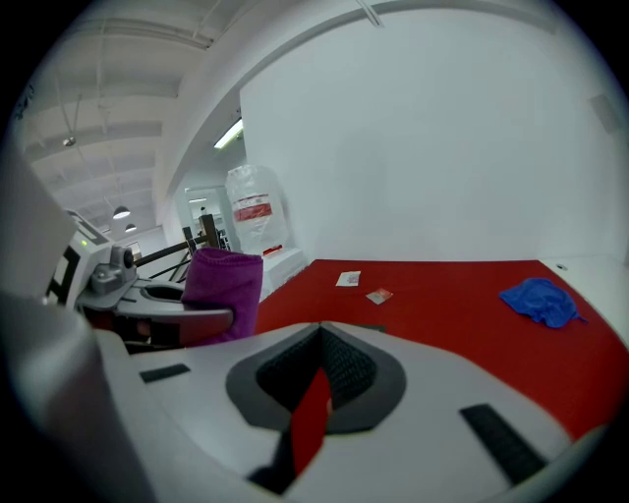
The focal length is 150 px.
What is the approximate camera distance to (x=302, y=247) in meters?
0.898

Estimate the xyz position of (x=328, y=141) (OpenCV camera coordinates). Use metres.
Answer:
(0.052, -0.520, 0.618)

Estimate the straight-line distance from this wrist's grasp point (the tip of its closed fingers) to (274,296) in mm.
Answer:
516

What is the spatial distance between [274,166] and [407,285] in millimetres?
912

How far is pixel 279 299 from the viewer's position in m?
0.549

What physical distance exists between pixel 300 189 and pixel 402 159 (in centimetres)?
52.0

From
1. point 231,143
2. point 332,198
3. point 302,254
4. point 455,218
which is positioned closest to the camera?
point 455,218

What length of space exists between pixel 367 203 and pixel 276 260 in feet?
1.656

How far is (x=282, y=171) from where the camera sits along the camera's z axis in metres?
0.790

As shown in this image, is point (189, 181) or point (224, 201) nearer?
point (189, 181)

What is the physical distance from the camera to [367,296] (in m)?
0.469

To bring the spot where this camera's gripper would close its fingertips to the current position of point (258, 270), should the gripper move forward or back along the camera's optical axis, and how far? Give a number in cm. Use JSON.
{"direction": "forward", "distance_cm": 3.0}

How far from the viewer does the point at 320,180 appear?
70.4 centimetres

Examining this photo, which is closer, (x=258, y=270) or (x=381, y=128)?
(x=258, y=270)

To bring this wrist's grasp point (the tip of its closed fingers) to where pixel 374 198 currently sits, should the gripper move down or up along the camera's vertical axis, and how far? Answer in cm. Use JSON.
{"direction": "up", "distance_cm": 28.2}

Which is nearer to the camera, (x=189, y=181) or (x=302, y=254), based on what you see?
(x=302, y=254)

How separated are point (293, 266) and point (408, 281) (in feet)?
1.789

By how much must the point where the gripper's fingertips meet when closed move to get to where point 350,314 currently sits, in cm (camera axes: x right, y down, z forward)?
(10.1, 13.3, 29.8)

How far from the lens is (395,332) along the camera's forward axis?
12.18 inches

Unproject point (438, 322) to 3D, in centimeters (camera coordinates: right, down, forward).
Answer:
(30.4, 18.2, 29.1)

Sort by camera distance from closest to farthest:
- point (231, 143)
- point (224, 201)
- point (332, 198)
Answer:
1. point (332, 198)
2. point (231, 143)
3. point (224, 201)

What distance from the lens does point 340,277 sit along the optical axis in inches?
24.52

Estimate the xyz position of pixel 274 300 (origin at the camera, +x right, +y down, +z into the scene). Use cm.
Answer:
(-16.7, 19.2, 54.7)

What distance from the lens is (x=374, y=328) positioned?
1.064ft

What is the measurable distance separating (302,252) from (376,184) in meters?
0.535

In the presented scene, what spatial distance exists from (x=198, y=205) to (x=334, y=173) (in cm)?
402.1

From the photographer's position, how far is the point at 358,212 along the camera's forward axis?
67.2 cm
